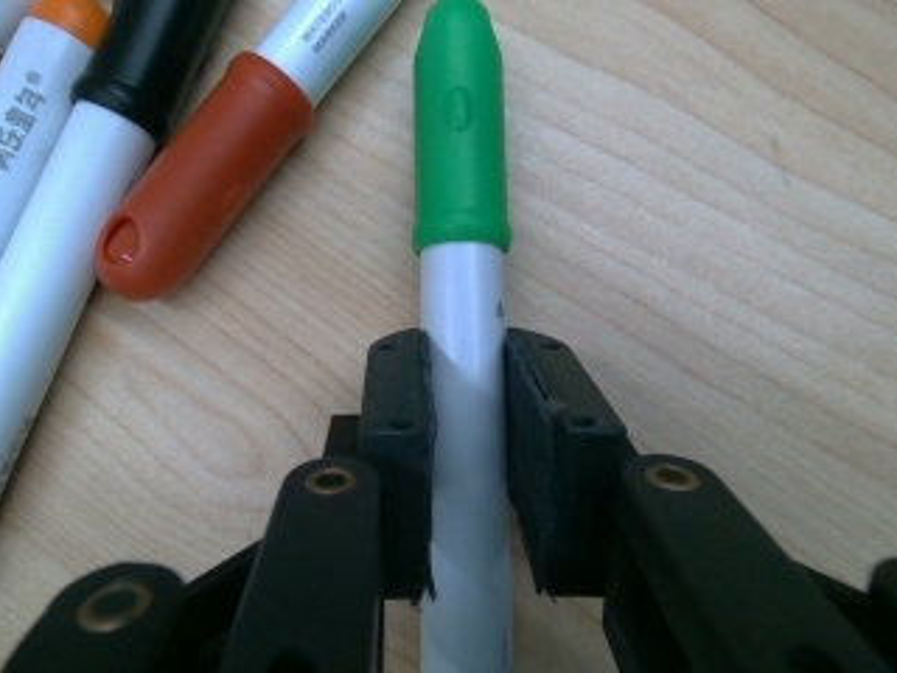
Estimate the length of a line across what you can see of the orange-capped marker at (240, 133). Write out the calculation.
Real span: about 1.6 cm
Edge pixels: (202, 103), (279, 164)
Span in the image = sqrt((279 - 202)^2 + (164 - 103)^2) = 98 px
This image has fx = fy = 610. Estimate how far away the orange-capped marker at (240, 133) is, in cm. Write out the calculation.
Distance = focal length * real span / span in the image = 610 * 1.6 / 98 = 10.0 cm
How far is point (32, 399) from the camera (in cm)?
10.4
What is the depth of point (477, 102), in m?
0.09
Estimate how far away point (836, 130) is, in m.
0.12
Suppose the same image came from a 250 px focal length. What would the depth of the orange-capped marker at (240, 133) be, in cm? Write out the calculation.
Distance = focal length * real span / span in the image = 250 * 1.6 / 98 = 4.1 cm
